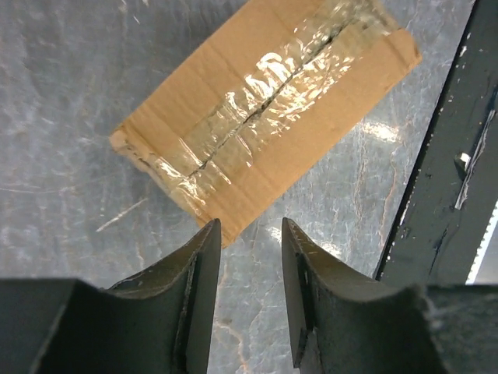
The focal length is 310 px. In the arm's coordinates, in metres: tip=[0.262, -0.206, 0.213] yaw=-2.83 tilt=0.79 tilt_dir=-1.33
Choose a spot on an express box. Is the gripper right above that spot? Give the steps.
Express box: at (264, 117)
Where the gripper would land: (244, 206)
Gap right in the picture ≈ 0.014 m
Gap up in the picture ≈ 0.061 m
Picture right, in the arm's axes = (cos(yaw), sin(yaw)) = (cos(-2.83), sin(-2.83)) = (-0.952, -0.307)
Picture up, in the arm's axes = (-sin(yaw), cos(yaw)) = (0.307, -0.952)
Move = gap right × picture right + gap up × picture up = 0.014 × (-0.952, -0.307) + 0.061 × (0.307, -0.952) = (0.005, -0.062) m
Goal = tip + move = (0.262, -0.206) + (0.005, -0.062) = (0.267, -0.268) m
Distance to move = √(0.005² + (-0.062)²) = 0.062 m
Lined up (within 0.02 m)? 0.062 ≥ 0.02, so no
